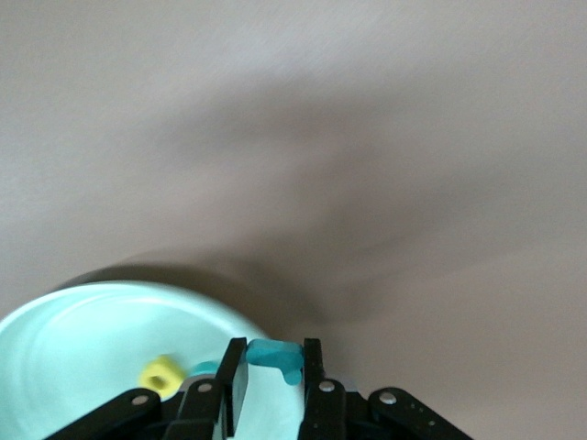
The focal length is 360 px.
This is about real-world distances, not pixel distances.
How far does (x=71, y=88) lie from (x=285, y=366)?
165mm

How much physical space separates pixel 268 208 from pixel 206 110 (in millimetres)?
59

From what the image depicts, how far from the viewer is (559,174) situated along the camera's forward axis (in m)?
0.19

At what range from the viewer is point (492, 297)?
21.2 cm

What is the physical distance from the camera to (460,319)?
218 millimetres

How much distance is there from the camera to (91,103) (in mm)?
174

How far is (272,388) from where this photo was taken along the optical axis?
0.22 metres

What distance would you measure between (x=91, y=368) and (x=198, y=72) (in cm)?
19.0

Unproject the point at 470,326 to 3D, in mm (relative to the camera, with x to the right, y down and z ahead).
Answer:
(109, 64, 220)

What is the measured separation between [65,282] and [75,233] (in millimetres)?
34

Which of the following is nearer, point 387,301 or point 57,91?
point 57,91

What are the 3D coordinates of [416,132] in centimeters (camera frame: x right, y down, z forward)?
(6.1, -4.6, 17.9)

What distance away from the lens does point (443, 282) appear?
8.23 inches

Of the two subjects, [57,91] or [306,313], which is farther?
[306,313]

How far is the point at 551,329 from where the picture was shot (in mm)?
221

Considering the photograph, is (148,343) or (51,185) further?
(148,343)

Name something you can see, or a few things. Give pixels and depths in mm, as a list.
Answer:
- green plate [83, 339]: 214 mm

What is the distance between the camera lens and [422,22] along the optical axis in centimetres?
16.2
